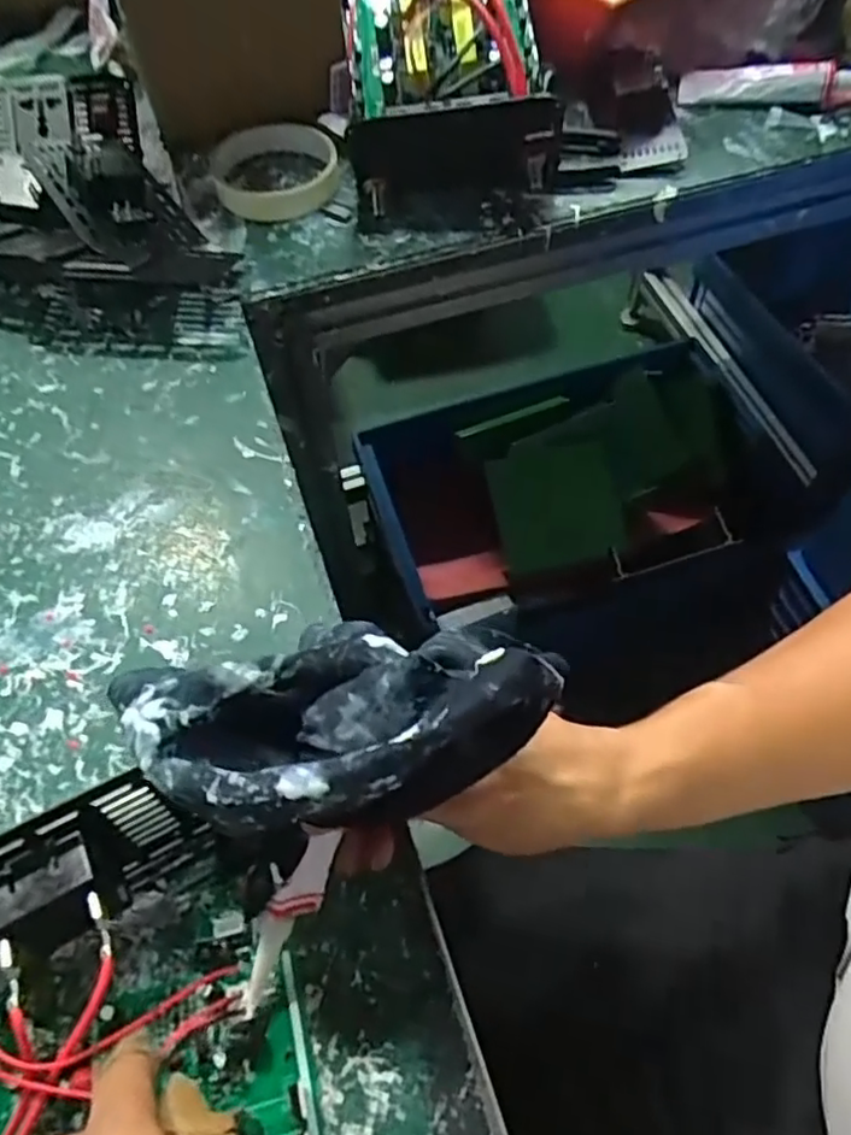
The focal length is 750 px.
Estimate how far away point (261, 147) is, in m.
0.502
